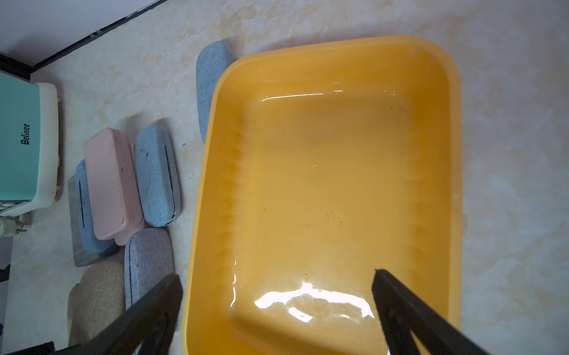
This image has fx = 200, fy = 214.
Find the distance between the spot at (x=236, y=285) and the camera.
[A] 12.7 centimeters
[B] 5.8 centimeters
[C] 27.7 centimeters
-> C
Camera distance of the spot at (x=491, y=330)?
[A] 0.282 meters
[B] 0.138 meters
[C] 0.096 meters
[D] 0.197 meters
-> D
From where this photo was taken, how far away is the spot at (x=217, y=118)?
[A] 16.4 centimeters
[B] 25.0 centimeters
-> B
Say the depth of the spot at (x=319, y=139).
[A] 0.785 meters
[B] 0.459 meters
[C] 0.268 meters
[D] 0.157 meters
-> C
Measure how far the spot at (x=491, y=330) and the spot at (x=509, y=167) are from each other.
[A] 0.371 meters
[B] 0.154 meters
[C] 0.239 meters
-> B
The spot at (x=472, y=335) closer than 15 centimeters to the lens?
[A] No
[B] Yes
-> A
